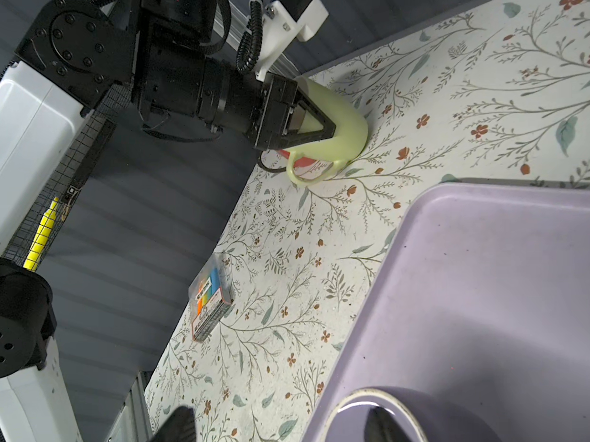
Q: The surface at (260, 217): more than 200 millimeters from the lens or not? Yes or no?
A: yes
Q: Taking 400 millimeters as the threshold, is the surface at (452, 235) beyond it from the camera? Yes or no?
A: no
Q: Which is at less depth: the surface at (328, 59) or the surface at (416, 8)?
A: the surface at (416, 8)
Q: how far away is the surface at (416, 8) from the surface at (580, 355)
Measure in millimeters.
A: 473 millimeters
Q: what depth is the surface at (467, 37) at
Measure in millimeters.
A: 384 millimeters
